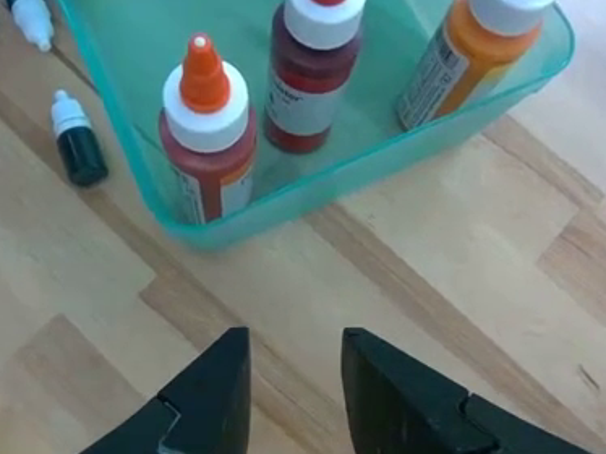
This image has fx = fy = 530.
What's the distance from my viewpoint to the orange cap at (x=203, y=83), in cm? 15.5
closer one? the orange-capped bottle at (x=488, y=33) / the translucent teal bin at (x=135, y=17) orange-capped bottle
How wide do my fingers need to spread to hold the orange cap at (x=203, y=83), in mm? 12
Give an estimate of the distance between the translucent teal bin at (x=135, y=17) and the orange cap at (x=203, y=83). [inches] 6.2
